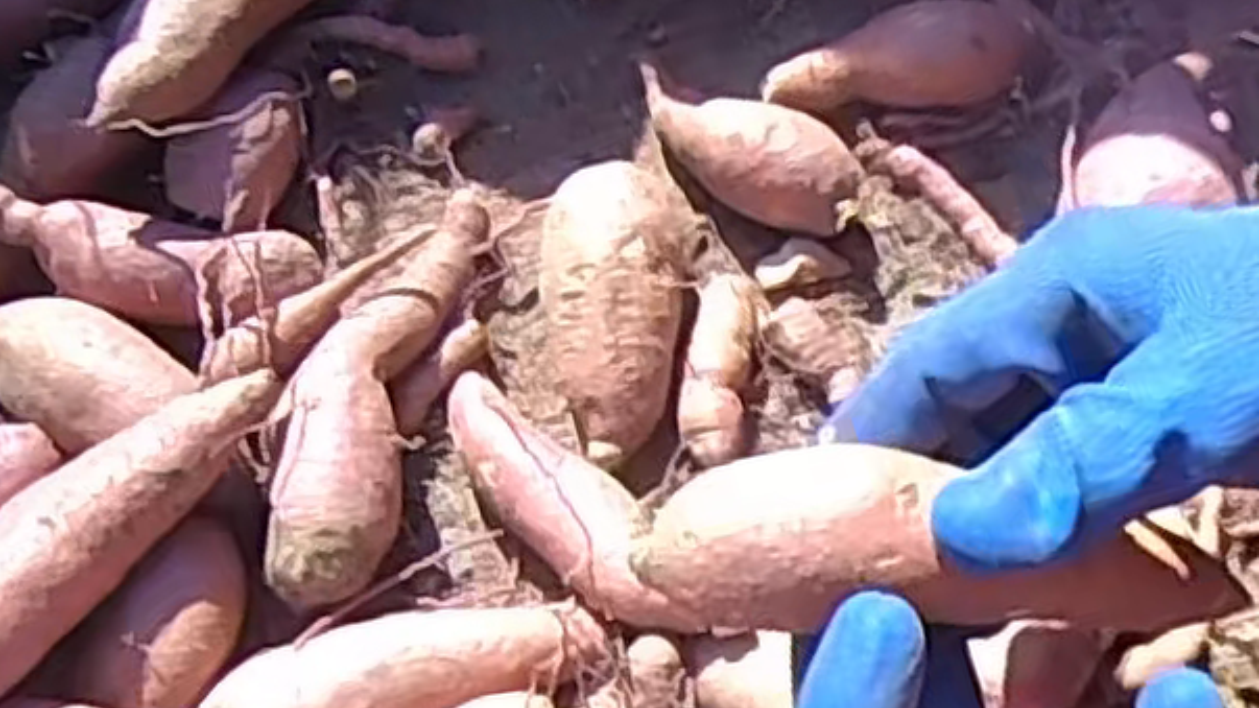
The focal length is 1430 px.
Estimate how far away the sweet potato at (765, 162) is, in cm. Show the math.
Edge pixels: (648, 112), (864, 180)
Real size ≈ 7.7 cm
Apparent size = √((864 − 648)² + (180 − 112)²) = 226 px
Depth = focal length × real size / apparent size = 1430 × 7.7 / 226 = 48.7 cm
